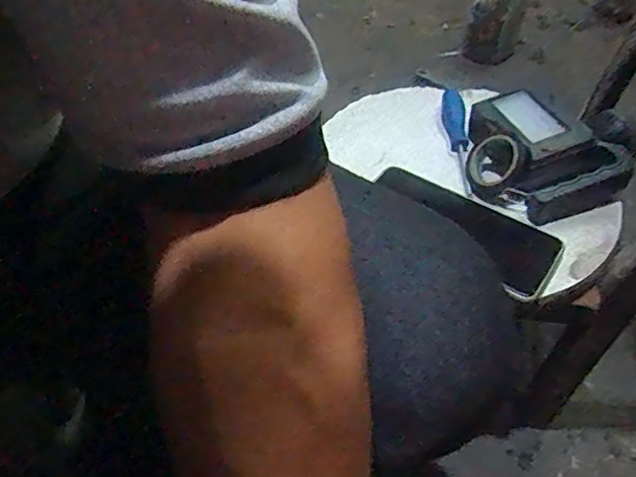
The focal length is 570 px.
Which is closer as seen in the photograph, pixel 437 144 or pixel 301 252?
pixel 301 252

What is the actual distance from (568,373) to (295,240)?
482 mm

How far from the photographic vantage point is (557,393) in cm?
59.8

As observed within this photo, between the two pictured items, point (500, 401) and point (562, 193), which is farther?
point (500, 401)

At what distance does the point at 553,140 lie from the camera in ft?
1.74

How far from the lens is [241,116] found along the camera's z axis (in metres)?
0.17

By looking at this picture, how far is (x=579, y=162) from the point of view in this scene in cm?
50.0

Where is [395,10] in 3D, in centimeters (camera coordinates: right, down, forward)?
(17.2, -50.4, 125.5)

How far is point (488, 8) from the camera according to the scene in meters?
0.99

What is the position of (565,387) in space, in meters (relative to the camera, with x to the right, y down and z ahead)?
(0.256, 0.154, 0.588)

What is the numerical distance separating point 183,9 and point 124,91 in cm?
2.9

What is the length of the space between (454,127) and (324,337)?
0.41 metres

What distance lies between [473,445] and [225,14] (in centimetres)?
55.5

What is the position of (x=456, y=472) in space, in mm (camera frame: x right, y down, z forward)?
(141, 239, 579)

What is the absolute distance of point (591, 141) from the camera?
497mm

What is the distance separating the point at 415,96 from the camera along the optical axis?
24.22 inches

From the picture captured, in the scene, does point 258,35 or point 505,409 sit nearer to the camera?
point 258,35

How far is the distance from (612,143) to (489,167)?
10.4 cm

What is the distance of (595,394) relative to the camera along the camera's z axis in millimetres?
617

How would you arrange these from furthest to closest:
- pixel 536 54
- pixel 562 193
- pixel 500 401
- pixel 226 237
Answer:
pixel 536 54 > pixel 500 401 > pixel 562 193 > pixel 226 237

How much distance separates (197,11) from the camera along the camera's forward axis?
0.15 m

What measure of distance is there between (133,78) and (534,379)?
0.56m

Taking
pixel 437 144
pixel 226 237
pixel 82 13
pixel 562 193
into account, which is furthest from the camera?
pixel 437 144
